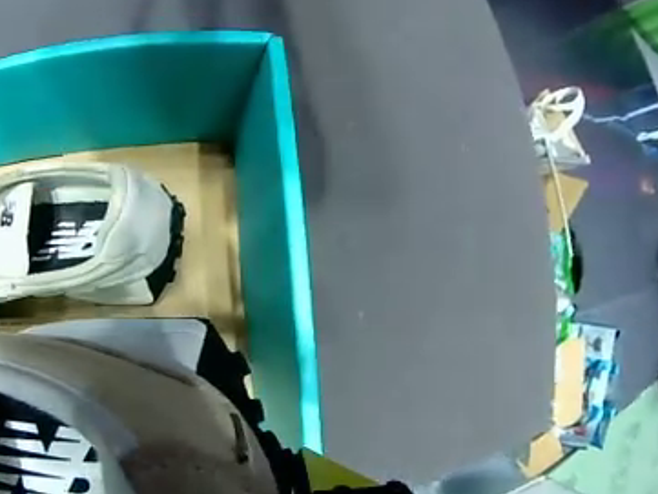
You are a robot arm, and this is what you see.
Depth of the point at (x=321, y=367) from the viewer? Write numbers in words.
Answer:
three hundred twelve millimetres
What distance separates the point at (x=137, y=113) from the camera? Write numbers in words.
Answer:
two hundred twenty-six millimetres
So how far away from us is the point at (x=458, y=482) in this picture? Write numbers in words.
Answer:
one thousand sixty-three millimetres
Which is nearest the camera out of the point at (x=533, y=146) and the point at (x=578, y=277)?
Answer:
the point at (x=533, y=146)
